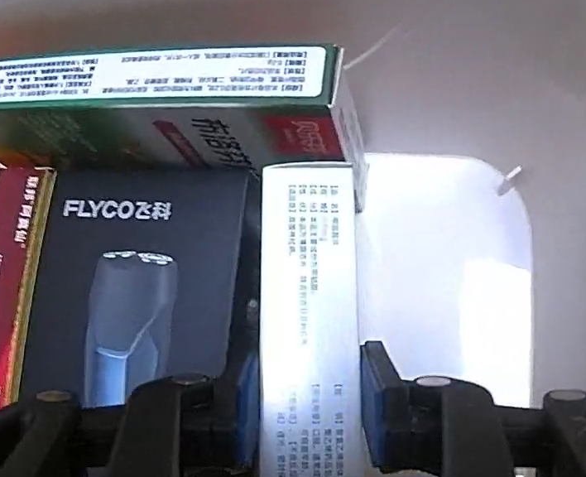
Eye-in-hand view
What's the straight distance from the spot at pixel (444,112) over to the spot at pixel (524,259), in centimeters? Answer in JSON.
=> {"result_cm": 6.2}
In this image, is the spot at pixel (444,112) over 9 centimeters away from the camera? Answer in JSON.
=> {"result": true}
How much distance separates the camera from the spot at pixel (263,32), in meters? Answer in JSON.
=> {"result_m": 0.179}
